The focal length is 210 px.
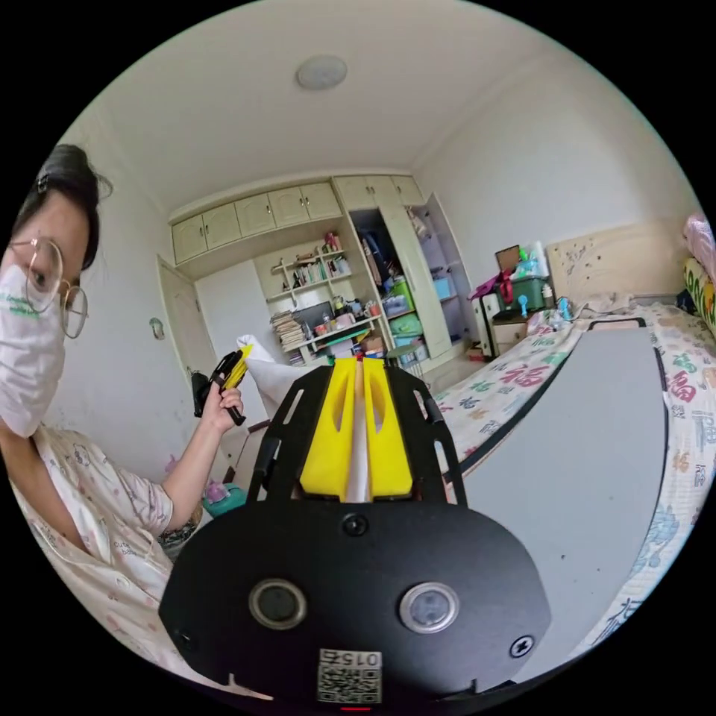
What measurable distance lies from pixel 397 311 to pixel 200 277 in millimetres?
3470

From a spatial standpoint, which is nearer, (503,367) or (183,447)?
(503,367)

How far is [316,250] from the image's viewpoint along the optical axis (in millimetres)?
3407

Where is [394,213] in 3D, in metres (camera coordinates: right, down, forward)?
(0.619, -2.624, 3.030)

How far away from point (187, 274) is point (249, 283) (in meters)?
1.10

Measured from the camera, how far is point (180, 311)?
2230 mm

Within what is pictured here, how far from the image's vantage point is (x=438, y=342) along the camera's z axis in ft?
11.11

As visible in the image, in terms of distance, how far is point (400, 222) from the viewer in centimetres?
307.5

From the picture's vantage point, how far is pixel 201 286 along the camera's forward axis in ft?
9.73

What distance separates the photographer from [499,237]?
2.32 metres

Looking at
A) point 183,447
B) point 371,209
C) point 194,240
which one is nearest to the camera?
point 183,447

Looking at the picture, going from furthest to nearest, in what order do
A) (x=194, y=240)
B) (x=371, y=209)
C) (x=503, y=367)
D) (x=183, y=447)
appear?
1. (x=371, y=209)
2. (x=194, y=240)
3. (x=183, y=447)
4. (x=503, y=367)

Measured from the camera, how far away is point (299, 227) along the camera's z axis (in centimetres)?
286.0

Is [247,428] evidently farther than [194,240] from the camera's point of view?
Yes

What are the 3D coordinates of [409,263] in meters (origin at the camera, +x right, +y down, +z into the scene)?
(0.838, -1.702, 3.166)

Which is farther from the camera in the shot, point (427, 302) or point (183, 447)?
point (427, 302)

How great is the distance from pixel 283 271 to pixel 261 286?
453mm

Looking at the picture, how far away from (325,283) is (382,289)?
0.99 metres

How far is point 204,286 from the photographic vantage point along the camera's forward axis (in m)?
2.99

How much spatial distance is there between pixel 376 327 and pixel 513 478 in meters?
3.03

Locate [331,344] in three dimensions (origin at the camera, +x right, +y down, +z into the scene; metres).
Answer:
(-0.414, -0.361, 3.284)

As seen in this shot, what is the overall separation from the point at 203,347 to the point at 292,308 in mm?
1607

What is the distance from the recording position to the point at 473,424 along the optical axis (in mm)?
697
